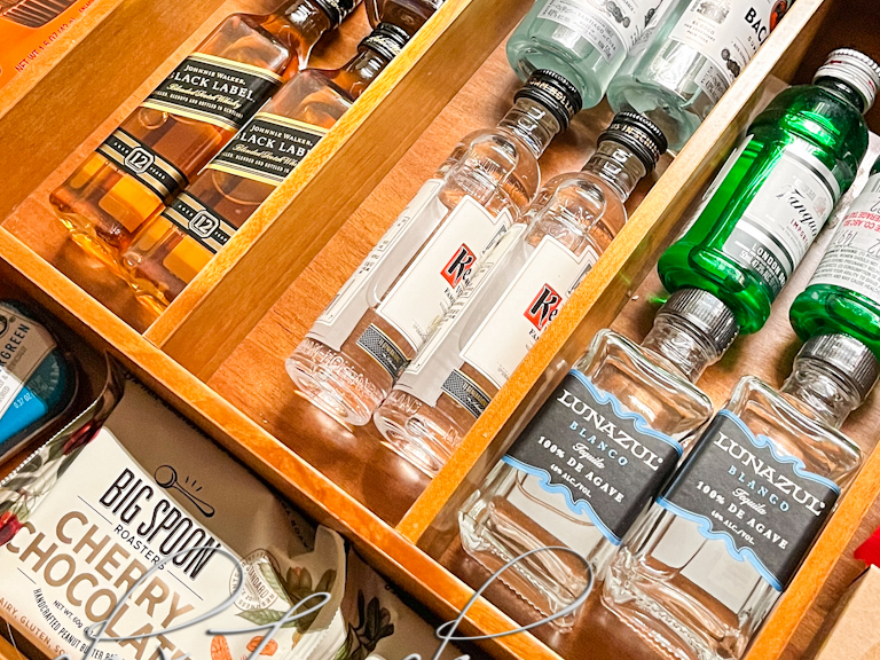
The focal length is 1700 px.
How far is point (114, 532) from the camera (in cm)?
49.2
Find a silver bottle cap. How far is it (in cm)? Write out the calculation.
Position in the image: (846, 360)
Edge pixels: (807, 340), (879, 377)
Size in the image = sqrt((879 - 807)^2 + (377 - 340)^2) = 81 px
Actual size: about 2.4 cm
Depth = focal length * actual size / size in the image = 1700 * 2.4 / 81 = 50.4 cm
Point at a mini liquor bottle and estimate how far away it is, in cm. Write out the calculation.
Position in the image: (515, 296)
Edge pixels: (395, 450), (647, 123)
Size in the image = sqrt((647 - 395)^2 + (450 - 123)^2) = 413 px
Actual size: about 12.5 cm
Depth = focal length * actual size / size in the image = 1700 * 12.5 / 413 = 51.5 cm
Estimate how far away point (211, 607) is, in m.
0.48
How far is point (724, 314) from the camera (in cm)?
51.3
